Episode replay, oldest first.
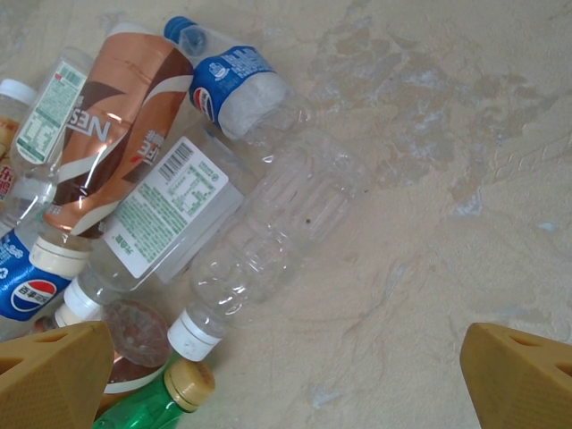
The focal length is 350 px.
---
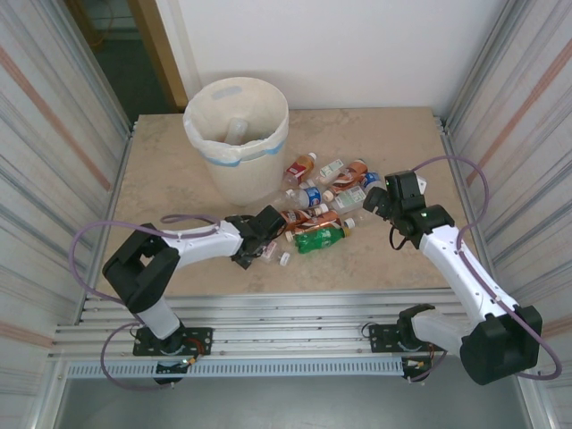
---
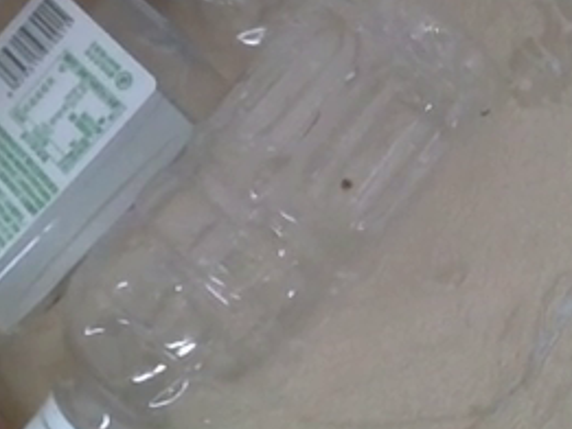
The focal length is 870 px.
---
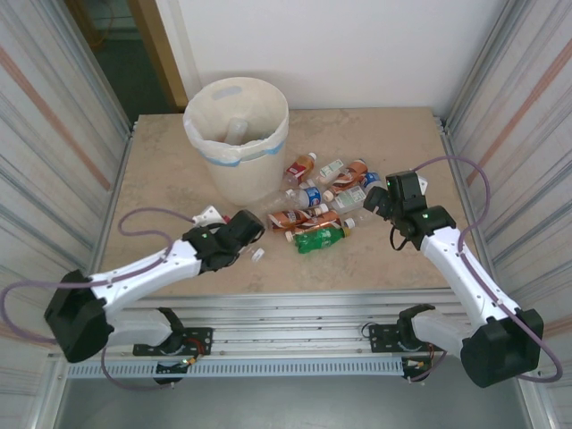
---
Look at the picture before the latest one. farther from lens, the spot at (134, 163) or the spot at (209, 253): The spot at (134, 163).
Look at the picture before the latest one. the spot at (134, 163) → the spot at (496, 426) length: 127 millimetres.
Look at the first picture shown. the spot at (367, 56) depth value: 277 millimetres.
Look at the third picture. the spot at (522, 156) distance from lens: 255 millimetres.
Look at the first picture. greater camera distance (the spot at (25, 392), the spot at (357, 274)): The spot at (357, 274).
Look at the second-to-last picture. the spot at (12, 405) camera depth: 277 millimetres.
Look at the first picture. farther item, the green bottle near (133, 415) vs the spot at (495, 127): The spot at (495, 127).
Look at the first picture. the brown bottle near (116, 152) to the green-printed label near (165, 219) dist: 54 millimetres.
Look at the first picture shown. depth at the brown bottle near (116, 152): 214 millimetres.
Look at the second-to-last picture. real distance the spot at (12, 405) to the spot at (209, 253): 108 millimetres.
